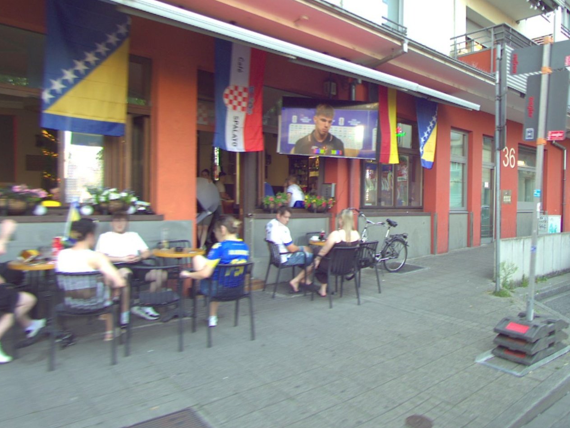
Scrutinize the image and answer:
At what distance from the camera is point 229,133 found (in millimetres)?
6796

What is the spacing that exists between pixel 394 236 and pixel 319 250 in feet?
8.20

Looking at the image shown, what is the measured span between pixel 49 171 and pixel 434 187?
8.67 m

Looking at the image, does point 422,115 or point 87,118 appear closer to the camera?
point 87,118

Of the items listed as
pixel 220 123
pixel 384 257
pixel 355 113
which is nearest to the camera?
pixel 220 123

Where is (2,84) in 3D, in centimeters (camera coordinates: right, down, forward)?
(-314, -140, 542)

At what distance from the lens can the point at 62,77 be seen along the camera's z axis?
5.31 metres

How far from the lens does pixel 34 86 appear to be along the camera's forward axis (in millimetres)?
5639

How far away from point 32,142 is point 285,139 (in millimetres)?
8281

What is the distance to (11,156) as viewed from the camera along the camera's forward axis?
1259cm

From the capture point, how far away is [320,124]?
25.4ft

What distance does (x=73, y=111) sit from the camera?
5378 mm

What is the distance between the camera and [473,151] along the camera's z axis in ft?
37.1

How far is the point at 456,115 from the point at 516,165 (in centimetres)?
358

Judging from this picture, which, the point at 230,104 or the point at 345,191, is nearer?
the point at 230,104

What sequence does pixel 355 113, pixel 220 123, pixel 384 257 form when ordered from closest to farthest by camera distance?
pixel 220 123 → pixel 355 113 → pixel 384 257

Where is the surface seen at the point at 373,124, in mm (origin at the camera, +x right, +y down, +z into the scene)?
(1533, -1488, 7612)

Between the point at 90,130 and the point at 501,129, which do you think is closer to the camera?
the point at 90,130

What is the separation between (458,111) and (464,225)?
281 centimetres

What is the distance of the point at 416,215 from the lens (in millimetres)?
9958

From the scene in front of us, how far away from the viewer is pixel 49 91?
17.4 ft

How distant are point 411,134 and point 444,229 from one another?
2410 mm

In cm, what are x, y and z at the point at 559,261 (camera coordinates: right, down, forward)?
(596, 100, 913)
